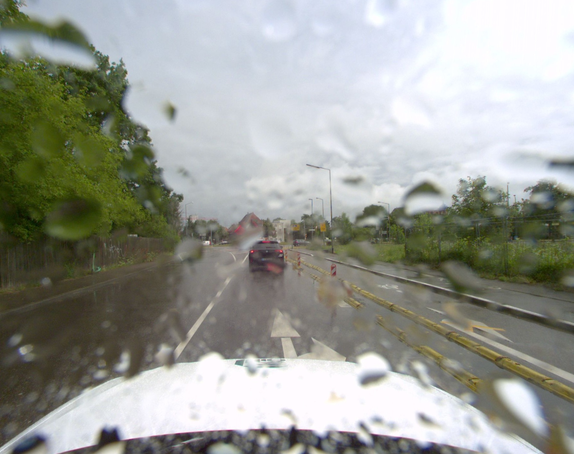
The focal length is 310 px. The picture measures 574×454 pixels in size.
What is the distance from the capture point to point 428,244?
1662 cm

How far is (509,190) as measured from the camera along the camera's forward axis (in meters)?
21.7

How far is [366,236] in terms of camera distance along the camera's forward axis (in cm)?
5452

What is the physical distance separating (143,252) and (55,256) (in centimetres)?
1334

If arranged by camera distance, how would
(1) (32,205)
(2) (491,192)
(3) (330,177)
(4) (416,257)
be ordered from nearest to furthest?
(1) (32,205) < (4) (416,257) < (2) (491,192) < (3) (330,177)

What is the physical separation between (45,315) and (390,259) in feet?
56.4

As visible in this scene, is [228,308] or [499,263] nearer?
[228,308]

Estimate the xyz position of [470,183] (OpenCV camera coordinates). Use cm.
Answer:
(1226, -284, 2254)

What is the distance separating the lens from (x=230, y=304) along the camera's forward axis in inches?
287

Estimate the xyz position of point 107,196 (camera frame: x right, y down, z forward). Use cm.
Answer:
(-703, -118, 1142)

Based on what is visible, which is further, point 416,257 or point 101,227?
point 416,257

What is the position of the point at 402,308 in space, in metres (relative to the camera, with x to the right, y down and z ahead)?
(2.33, 1.68, 6.57)

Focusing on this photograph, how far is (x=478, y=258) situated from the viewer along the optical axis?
483 inches

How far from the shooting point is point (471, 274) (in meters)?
11.5

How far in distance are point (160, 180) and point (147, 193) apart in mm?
7306

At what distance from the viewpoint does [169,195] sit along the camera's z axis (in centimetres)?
5243

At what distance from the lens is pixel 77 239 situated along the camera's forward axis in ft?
47.0

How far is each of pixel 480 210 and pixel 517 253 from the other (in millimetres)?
11719

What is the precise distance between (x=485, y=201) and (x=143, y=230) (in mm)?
36016

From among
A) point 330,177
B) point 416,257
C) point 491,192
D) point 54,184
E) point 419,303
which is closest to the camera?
point 419,303

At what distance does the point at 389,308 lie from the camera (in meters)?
6.94

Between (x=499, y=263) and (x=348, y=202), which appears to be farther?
(x=348, y=202)

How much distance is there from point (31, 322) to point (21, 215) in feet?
12.9
